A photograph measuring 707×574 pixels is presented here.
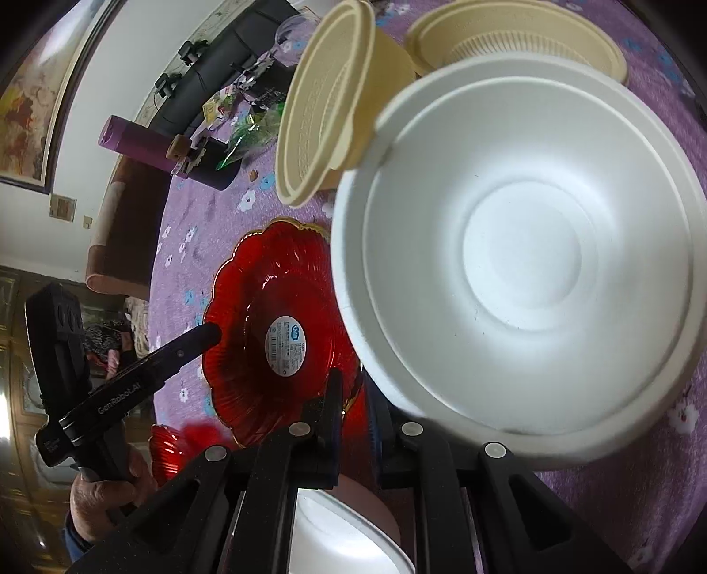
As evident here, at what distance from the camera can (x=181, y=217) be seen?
14.72 inches

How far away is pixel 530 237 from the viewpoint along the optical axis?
10.5 centimetres

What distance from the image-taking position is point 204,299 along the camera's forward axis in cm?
27.4

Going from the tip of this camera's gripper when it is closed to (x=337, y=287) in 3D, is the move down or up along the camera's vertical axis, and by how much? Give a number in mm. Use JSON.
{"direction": "up", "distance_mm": 43}

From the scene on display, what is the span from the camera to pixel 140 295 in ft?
3.681

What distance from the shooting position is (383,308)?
109 mm

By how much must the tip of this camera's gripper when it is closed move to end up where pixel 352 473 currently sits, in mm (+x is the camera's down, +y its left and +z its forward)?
(68, -1, 16)

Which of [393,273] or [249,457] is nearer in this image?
[249,457]

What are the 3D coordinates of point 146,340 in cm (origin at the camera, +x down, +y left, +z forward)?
(28.5, 156.9, 166.1)

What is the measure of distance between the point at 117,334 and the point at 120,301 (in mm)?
926

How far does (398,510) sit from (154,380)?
0.164 m

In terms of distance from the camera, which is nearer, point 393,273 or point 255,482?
point 255,482

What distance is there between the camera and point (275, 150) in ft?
0.794

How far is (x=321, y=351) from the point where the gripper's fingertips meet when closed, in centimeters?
4.5

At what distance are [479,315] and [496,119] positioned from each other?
0.093 metres

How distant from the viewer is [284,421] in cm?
17.8

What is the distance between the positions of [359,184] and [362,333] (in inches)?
2.43

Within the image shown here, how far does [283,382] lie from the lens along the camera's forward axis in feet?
0.610

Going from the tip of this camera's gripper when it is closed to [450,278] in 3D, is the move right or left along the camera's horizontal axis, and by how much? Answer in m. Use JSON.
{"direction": "right", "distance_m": 0.047}

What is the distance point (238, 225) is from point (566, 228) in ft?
0.883

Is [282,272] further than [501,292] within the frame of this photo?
Yes

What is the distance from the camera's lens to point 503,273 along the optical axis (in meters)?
0.113

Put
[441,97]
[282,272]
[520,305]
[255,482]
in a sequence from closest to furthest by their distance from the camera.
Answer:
1. [255,482]
2. [441,97]
3. [520,305]
4. [282,272]

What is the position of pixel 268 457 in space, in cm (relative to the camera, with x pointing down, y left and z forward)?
(4.1, 2.2, 6.2)

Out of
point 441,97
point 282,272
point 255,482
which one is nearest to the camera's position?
point 255,482

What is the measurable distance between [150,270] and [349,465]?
1.431m

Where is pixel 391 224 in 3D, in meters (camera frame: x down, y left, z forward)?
(-0.035, -0.019, 0.115)
